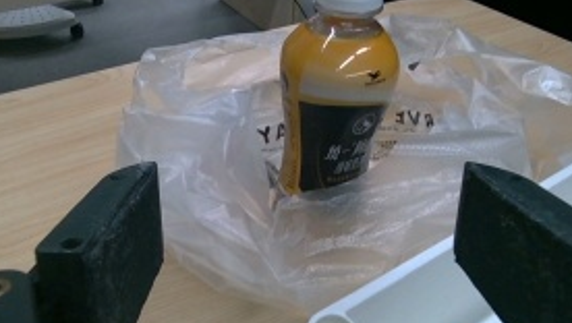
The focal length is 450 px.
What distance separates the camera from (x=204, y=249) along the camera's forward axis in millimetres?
190

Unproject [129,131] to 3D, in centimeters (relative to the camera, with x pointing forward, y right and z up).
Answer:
(22.5, -8.0, 1.5)

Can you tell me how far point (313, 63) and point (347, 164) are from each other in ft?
0.20

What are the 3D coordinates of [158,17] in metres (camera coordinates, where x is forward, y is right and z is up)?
(1.926, -0.555, 0.624)

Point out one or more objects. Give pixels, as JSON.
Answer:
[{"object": "crumpled clear plastic bag", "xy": [226, 197]}]

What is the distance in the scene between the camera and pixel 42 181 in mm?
316

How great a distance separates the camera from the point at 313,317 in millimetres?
162

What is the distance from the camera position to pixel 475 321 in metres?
0.25

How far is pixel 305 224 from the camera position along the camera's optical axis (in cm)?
19.2

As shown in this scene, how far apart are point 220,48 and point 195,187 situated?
0.14 metres

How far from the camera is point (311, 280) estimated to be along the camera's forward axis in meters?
0.17

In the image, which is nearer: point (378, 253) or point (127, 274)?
point (127, 274)

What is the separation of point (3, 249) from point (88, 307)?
25.1 cm

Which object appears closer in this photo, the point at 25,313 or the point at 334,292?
the point at 25,313

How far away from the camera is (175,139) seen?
226 millimetres

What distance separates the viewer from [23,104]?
387mm

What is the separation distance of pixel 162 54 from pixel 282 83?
0.378 ft

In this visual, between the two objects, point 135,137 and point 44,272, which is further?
point 135,137
